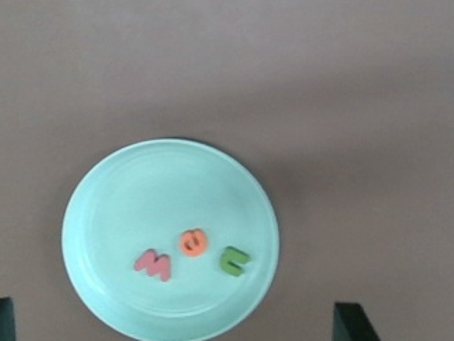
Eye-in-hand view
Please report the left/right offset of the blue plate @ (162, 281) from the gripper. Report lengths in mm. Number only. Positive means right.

-36

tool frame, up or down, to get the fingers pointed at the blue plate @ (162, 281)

down

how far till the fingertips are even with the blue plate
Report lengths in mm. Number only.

341

